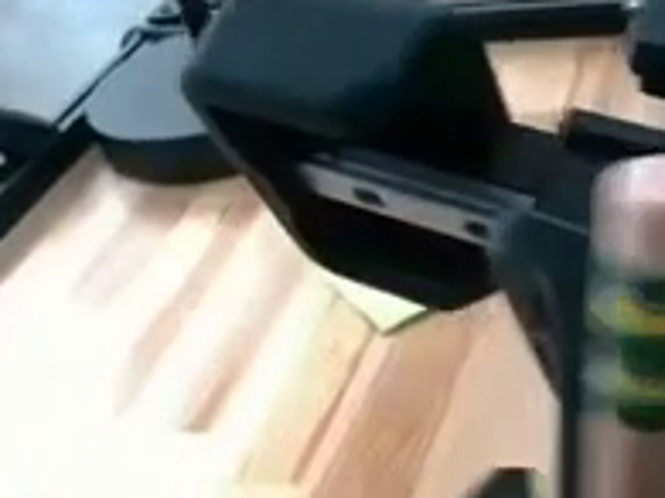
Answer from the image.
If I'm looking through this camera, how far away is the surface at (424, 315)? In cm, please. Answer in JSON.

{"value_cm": 47}

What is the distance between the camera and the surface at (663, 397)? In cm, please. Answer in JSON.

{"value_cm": 9}

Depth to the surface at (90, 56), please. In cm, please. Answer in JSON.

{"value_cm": 327}

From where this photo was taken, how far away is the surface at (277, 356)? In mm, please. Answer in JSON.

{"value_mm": 471}

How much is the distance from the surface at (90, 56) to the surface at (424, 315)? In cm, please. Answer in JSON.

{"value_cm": 295}

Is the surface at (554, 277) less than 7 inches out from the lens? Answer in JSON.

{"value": true}

